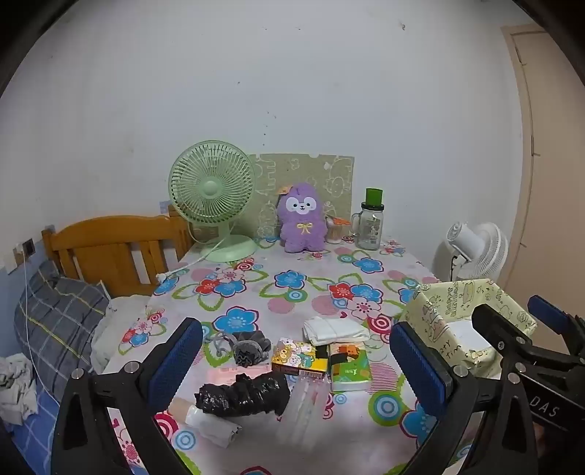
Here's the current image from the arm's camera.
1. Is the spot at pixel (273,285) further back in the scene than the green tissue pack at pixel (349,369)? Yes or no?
Yes
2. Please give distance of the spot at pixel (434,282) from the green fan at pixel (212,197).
Around 58.5 centimetres
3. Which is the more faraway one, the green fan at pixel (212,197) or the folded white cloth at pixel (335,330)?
The green fan
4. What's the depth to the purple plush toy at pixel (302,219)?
Around 64.3 centimetres
